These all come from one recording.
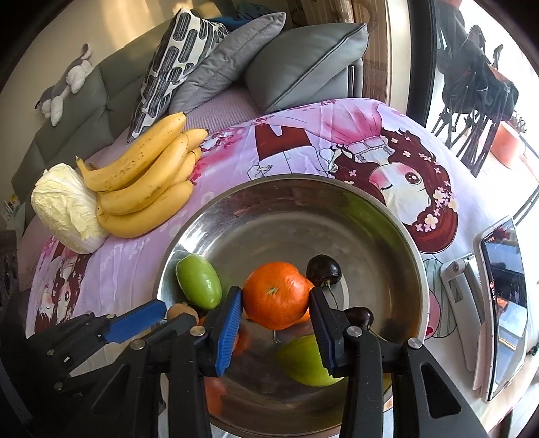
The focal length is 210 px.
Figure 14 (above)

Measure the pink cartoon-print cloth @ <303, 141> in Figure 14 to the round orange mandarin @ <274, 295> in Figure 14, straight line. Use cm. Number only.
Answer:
25.1
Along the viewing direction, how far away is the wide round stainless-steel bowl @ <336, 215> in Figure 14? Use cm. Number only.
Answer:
19.5
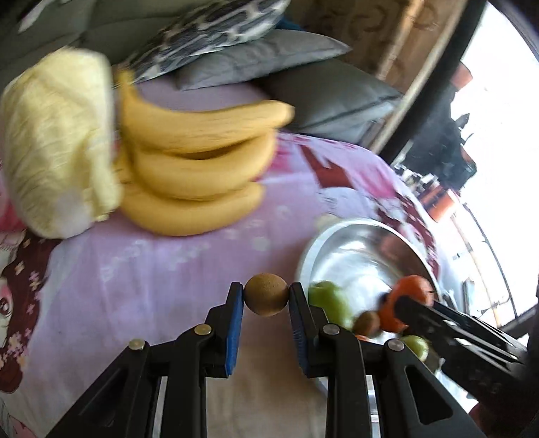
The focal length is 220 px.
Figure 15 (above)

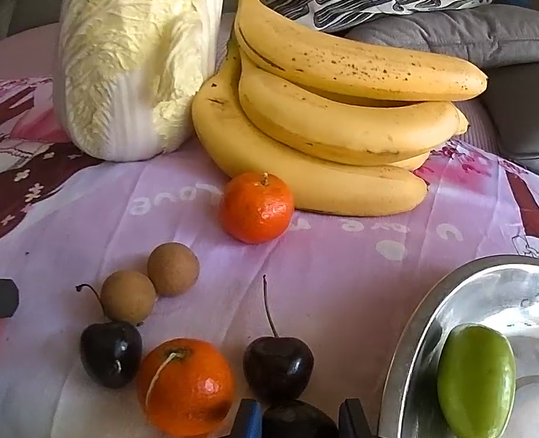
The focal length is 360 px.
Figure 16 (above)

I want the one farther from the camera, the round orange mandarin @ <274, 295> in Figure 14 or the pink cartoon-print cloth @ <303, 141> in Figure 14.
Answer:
pink cartoon-print cloth
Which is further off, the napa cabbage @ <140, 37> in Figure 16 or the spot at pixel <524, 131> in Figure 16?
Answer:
spot at pixel <524, 131> in Figure 16
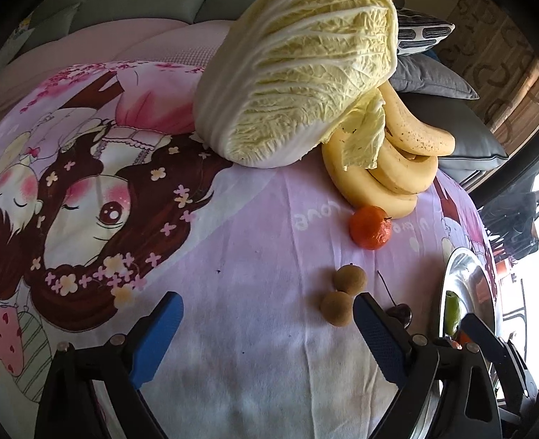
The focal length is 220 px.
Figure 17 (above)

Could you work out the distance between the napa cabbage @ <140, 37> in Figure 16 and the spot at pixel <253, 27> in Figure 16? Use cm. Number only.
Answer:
6.6
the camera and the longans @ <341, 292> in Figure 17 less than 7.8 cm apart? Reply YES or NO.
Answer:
NO
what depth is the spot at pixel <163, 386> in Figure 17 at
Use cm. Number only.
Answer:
9.1
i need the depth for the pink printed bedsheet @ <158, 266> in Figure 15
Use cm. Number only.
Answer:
17.1
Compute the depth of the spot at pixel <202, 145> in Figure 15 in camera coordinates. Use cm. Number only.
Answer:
17.2
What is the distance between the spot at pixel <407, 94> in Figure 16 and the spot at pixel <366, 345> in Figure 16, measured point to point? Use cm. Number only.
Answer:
16.3
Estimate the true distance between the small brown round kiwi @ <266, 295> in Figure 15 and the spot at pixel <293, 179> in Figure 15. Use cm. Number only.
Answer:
22.5
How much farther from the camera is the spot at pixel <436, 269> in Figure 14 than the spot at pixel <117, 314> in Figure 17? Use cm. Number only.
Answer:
4.8
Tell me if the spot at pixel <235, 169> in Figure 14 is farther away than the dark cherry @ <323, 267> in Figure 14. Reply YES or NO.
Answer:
YES
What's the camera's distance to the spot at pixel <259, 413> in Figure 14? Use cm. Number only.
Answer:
11.7
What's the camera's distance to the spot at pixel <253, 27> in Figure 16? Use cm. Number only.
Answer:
20.0
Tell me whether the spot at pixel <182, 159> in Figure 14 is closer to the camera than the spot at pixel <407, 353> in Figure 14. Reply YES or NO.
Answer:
NO
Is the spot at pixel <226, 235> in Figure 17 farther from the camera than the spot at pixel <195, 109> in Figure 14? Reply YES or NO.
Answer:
NO
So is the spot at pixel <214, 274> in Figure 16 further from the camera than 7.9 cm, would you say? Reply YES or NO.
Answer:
YES
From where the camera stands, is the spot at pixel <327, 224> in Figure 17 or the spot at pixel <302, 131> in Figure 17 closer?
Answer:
spot at pixel <302, 131> in Figure 17
